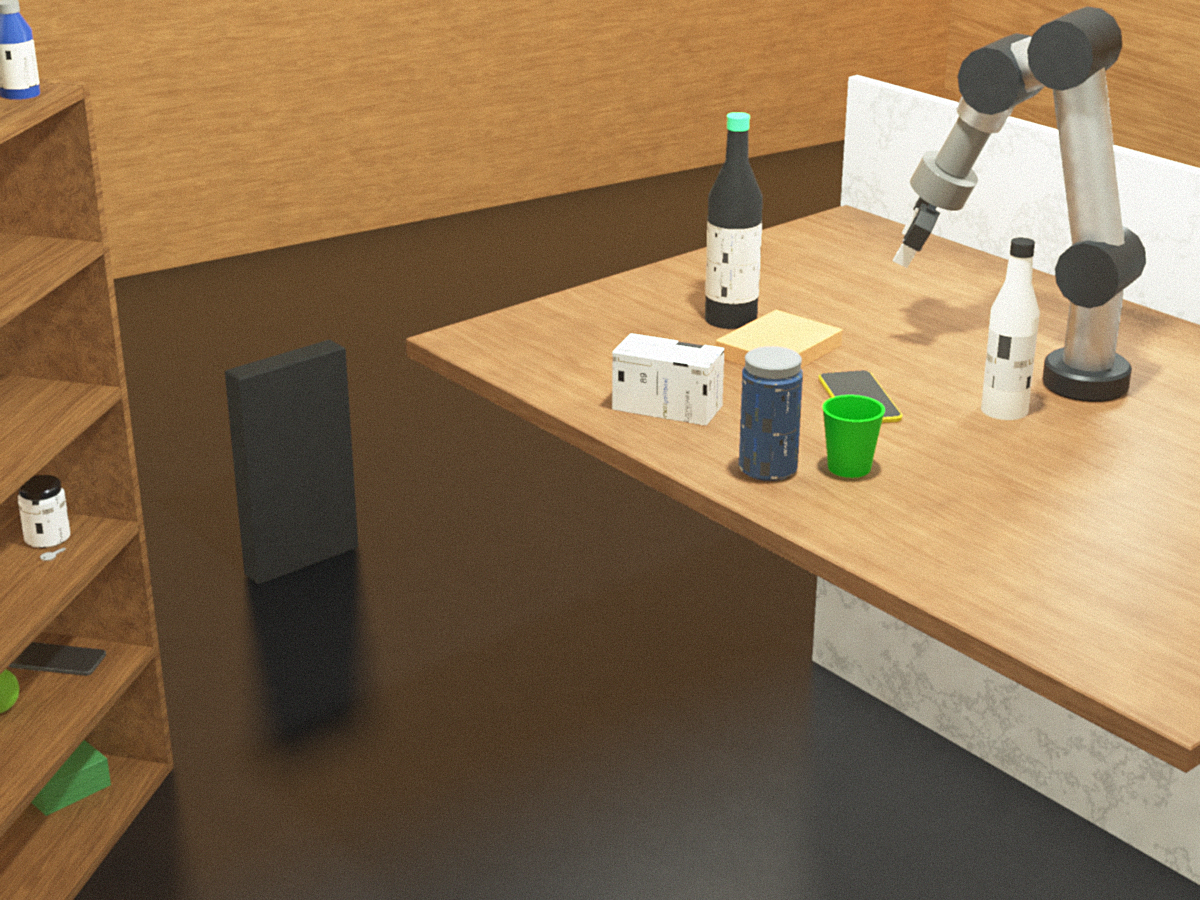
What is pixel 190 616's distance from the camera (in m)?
3.669

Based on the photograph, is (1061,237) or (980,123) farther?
(1061,237)

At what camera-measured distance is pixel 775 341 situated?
2519 mm

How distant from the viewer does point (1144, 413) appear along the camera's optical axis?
93.43 inches

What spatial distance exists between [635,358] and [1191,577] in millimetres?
732

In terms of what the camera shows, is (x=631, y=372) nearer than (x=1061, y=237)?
Yes

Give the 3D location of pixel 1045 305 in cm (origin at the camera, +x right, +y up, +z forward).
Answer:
(65.5, 21.3, 270.6)

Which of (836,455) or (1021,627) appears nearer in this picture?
(1021,627)

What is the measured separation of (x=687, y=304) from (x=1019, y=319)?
0.573 metres

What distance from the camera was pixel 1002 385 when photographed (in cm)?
233.7

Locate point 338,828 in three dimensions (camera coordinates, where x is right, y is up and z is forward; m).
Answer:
(-0.436, -0.632, 3.069)

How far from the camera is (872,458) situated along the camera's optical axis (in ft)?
7.255

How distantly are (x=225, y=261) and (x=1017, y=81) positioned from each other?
3546 millimetres

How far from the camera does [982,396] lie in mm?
2376

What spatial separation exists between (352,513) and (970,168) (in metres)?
1.825

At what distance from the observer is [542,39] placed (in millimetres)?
5769

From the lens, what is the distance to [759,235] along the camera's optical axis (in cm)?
258.1
